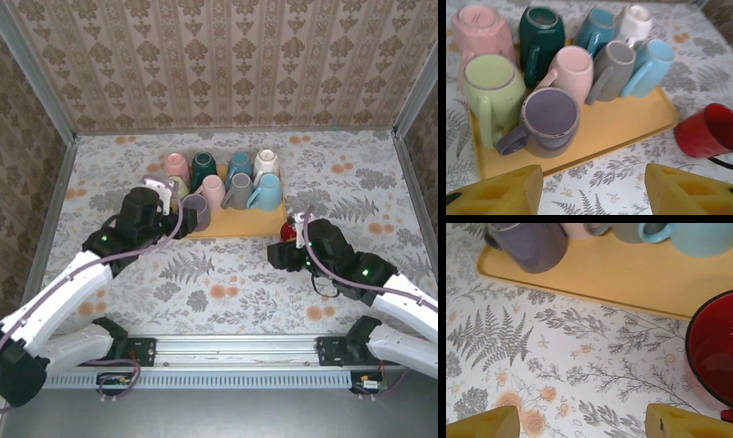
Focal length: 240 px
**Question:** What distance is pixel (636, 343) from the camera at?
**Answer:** 27.4 centimetres

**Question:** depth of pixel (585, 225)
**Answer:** 31.2 centimetres

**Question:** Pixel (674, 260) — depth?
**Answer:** 29.2 centimetres

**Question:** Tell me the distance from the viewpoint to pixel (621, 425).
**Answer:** 25.0 centimetres

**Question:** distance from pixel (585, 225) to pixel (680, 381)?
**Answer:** 22.5 centimetres

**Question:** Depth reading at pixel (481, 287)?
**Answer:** 38.4 centimetres

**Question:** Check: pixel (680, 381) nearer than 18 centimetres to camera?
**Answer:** no

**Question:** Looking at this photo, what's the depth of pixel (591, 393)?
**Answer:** 27.1 centimetres

